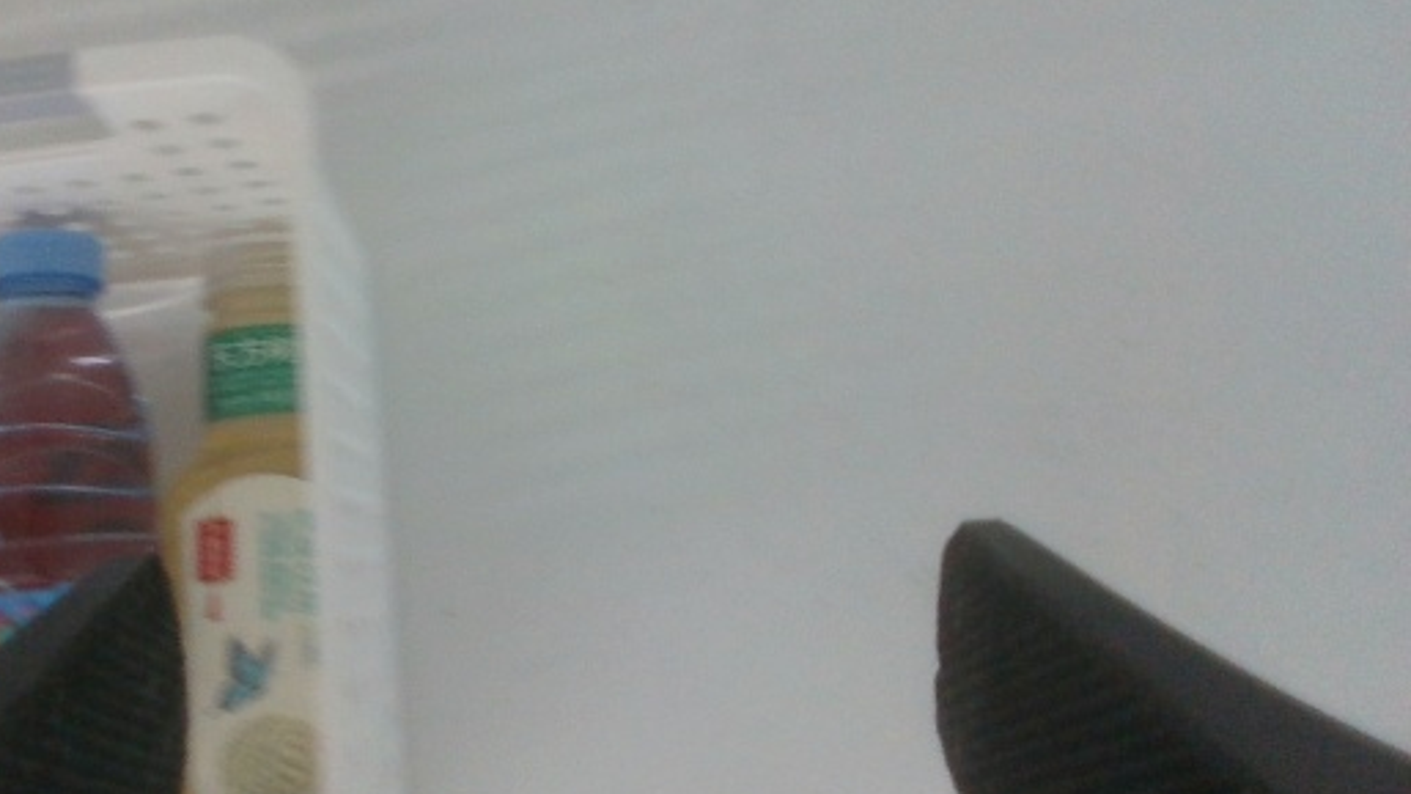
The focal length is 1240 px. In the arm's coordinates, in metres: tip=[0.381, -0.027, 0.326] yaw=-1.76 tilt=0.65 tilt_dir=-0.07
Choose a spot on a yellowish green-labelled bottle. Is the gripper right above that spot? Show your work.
Yellowish green-labelled bottle: pixel (256, 561)
Where the gripper would land: (648, 632)
Gap right in the image ≈ -0.111 m
Gap up in the image ≈ 0.023 m
Image right, in the arm's axes = (cos(yaw), sin(yaw)) = (cos(-1.76), sin(-1.76)) = (-0.188, -0.982)
Image up, in the arm's axes = (-sin(yaw), cos(yaw)) = (0.982, -0.188)
Move = gap right * image right + gap up * image up = -0.111 * (-0.188, -0.982) + 0.023 * (0.982, -0.188) = (0.043, 0.105) m
Target = tip + move = (0.381, -0.027) + (0.043, 0.105) = (0.424, 0.078) m
Length of the move = sqrt(0.043^2 + 0.105^2) = 0.113 m
Lined up (within 0.02 m)? 0.113 >= 0.02, so no
